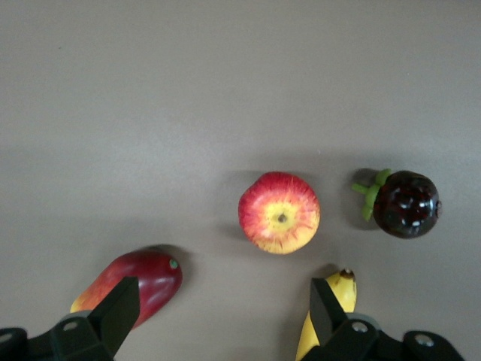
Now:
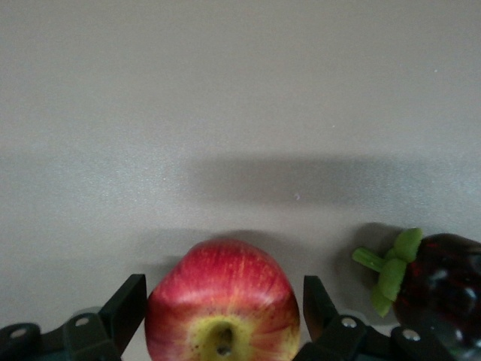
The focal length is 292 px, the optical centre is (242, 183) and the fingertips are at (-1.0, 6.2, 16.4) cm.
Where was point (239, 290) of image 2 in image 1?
[291, 190]
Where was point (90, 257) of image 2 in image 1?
[194, 186]
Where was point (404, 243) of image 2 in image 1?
[380, 177]
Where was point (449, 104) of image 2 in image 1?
[416, 95]
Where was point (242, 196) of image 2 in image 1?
[285, 151]
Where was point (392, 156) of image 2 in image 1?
[378, 127]
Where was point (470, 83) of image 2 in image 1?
[429, 81]
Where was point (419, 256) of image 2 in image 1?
[387, 182]
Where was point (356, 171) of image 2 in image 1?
[355, 136]
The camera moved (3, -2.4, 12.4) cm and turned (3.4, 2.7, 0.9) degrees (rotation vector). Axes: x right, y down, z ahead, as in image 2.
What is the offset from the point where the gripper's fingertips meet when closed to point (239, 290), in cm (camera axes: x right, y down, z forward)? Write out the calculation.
Same point in image 1: (291, 190)
Lens distortion: small
Without the rotation = (291, 190) rotated by (-3.4, -2.7, -0.9) degrees = (277, 207)
Parallax in y = 207 - 290 = -83 px
Pixels from centre = 207 - 183 = 24 px
Depth = (focal length * move down - pixels from centre * move ahead) / parallax = (292 * (-2.4) - 24 * 12.4) / (-83) = (-700.8 - 297.6) / (-83) = -998.4 / (-83) = 12.0 cm
Right of the camera = (x - centre x) * depth / focal length = (239 - 242) * 12.0 / 292 = -0.1 cm
Down from the camera = (y - centre y) * depth / focal length = (290 - 183) * 12.0 / 292 = 4.4 cm
From the fingertips = (right, down, depth) - fingertips = (-0.1, 4.4, 12.0) - (-1.0, 6.2, 16.4) = (0.9, -1.8, -4.4) cm
If I closed now, would that point be between the fingertips? no
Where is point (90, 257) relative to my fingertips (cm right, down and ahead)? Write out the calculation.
Same point in image 1: (194, 186)
Lens distortion: small
Without the rotation = (194, 186) rotated by (-3.4, -2.7, -0.9) degrees = (180, 204)
Parallax in x = 180 - 90 = 90 px
Pixels from centre = 180 - 242 = -62 px
Depth = (focal length * move right - pixels from centre * move ahead) / parallax = (292 * 3 - (-62) * 12.4) / 90 = (876 - (-768.8)) / 90 = 1644.8 / 90 = 18.3 cm
Right of the camera = (x - centre x) * depth / focal length = (90 - 242) * 18.3 / 292 = -9.5 cm
Down from the camera = (y - centre y) * depth / focal length = (257 - 183) * 18.3 / 292 = 4.6 cm
From the fingertips = (right, down, depth) - fingertips = (-9.5, 4.6, 18.3) - (-1.0, 6.2, 16.4) = (-8.5, -1.6, 1.9) cm
If I closed now, would that point be between the fingertips? no
